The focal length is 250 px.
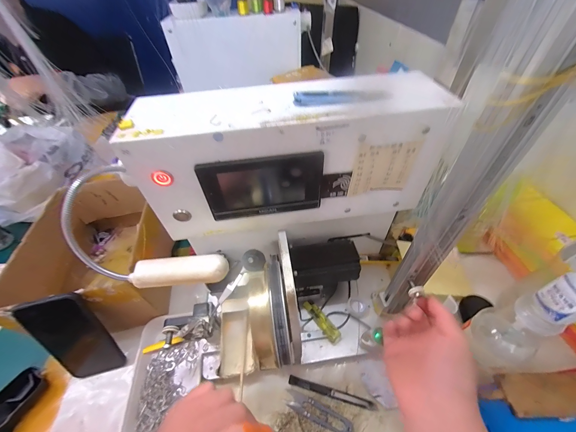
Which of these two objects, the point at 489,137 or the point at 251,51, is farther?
the point at 251,51

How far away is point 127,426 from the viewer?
33.6cm

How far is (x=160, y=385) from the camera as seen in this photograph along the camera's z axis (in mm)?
373

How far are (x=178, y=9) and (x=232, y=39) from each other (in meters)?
0.136

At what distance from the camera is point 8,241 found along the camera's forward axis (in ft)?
1.812

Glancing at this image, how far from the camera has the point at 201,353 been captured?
38.6 centimetres

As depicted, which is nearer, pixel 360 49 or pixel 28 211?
pixel 28 211

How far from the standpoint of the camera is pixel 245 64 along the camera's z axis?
719 millimetres

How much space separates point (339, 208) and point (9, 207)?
71.6cm

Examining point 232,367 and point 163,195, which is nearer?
point 163,195

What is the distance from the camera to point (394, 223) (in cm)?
42.8

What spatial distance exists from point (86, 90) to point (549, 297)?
4.783ft

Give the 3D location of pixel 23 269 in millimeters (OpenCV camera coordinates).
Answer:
(-441, 90, 409)

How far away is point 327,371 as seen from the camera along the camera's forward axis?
1.237 feet

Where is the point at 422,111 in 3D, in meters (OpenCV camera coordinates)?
(0.131, -0.101, 0.239)

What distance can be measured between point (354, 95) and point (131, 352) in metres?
0.525

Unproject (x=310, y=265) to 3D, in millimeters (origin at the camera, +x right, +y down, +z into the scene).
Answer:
(35, 74, 372)

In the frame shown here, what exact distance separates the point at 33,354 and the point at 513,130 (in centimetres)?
70.0

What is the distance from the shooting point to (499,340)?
29.0cm

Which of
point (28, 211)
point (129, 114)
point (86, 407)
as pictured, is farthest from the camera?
point (28, 211)

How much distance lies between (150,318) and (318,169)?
15.07 inches

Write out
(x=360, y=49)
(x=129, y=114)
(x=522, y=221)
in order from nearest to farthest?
(x=129, y=114) < (x=522, y=221) < (x=360, y=49)

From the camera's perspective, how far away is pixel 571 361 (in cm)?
36.7
